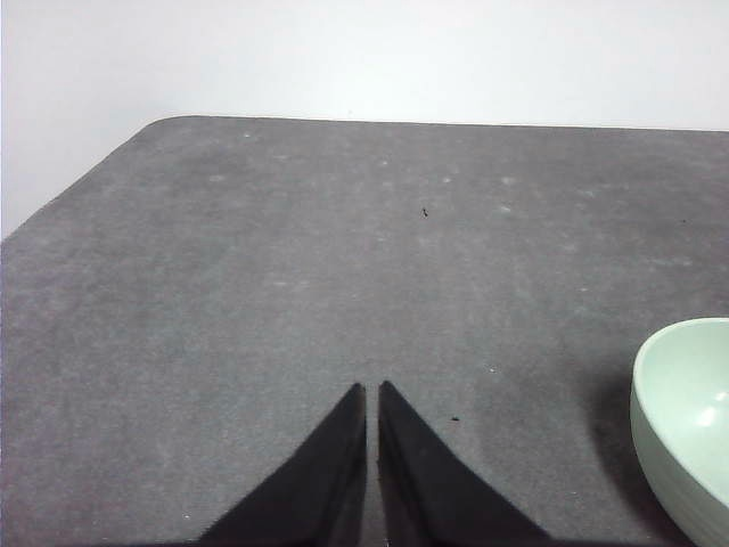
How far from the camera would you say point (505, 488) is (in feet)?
0.780

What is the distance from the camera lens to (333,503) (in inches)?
3.07

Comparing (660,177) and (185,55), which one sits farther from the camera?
(185,55)

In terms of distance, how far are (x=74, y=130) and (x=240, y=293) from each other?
1.704 feet

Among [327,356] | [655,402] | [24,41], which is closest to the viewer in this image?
[655,402]

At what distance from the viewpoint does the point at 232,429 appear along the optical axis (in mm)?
263

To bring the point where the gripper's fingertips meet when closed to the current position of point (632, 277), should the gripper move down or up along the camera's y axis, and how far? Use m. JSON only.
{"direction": "up", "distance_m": 0.027}

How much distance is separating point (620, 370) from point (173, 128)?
59.6 centimetres

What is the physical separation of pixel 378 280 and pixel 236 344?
115mm

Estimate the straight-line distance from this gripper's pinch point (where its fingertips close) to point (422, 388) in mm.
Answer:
172

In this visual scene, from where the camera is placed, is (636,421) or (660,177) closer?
(636,421)

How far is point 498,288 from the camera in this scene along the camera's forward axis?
37.6 centimetres

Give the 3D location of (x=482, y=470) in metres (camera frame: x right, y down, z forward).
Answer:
(0.052, 0.093, 0.245)

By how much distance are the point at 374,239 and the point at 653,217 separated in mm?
264

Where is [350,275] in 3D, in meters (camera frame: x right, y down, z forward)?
(-0.017, 0.001, 0.388)

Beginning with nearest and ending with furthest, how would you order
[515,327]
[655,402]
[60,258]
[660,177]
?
[655,402] → [515,327] → [60,258] → [660,177]

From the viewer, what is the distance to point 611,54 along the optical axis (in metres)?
0.665

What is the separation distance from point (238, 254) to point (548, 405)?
25.3 centimetres

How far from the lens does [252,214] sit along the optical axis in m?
0.468

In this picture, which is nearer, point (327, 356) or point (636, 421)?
point (636, 421)

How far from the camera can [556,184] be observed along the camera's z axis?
0.544 metres

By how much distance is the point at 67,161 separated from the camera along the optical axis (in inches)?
29.05

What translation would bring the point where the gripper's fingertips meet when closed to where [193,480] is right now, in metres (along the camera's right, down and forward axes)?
(-0.083, 0.065, 0.115)

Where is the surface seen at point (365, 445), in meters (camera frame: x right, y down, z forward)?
(-0.002, 0.036, 0.108)

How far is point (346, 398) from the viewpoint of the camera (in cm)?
11.2

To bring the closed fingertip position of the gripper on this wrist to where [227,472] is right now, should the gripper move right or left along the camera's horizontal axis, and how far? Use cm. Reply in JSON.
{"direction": "left", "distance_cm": 6.9}

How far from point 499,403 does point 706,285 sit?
0.711 feet
